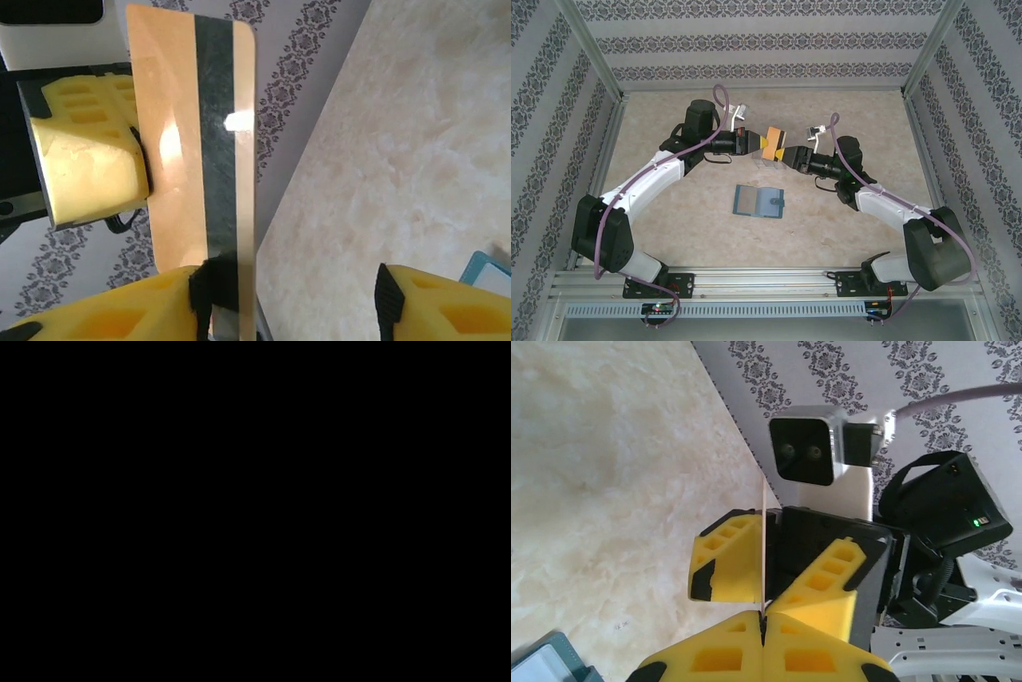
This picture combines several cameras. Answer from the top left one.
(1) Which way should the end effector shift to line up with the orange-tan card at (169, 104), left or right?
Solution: left
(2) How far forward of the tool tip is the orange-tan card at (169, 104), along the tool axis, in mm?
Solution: 17
